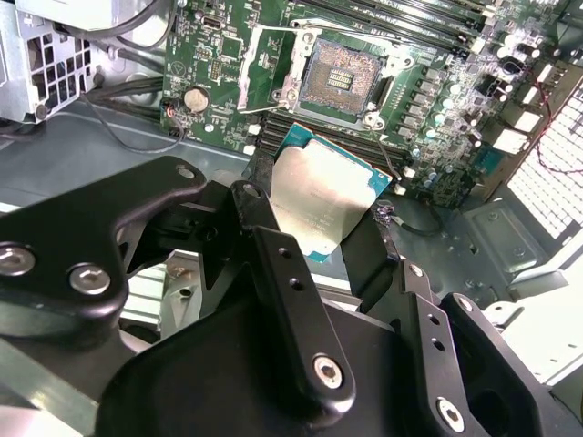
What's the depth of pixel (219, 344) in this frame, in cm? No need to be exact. Roughly 7 cm from the viewpoint.
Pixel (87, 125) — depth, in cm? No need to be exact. 31 cm.
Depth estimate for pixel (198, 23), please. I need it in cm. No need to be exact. Around 28 cm.
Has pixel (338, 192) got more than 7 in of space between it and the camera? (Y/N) N
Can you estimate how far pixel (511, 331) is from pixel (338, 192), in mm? 198 mm
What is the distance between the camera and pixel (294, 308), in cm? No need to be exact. Roughly 7 cm.
